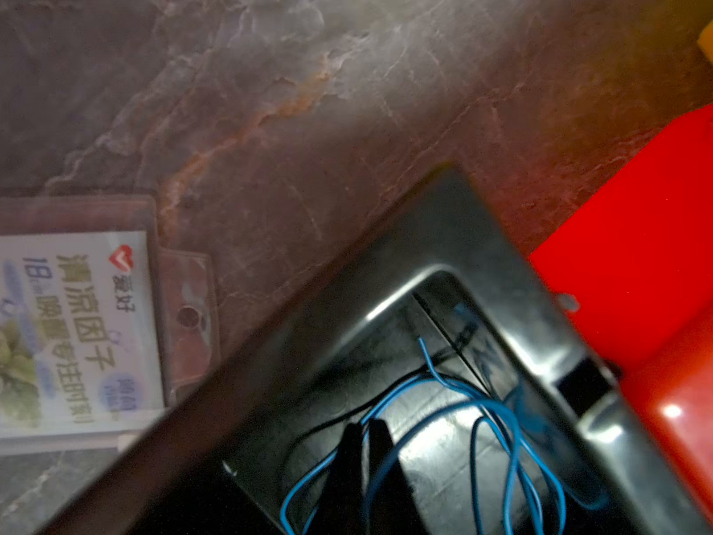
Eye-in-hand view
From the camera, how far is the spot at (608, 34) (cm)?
It's about 11.2cm away.
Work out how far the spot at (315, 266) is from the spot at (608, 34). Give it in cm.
Just about 14.1cm.
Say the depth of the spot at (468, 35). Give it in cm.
I'd say 11.1cm.
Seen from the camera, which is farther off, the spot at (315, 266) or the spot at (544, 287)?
My answer is the spot at (315, 266).
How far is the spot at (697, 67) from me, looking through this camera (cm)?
Somewhere near 11.4cm.
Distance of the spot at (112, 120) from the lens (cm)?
That's 11.0cm.
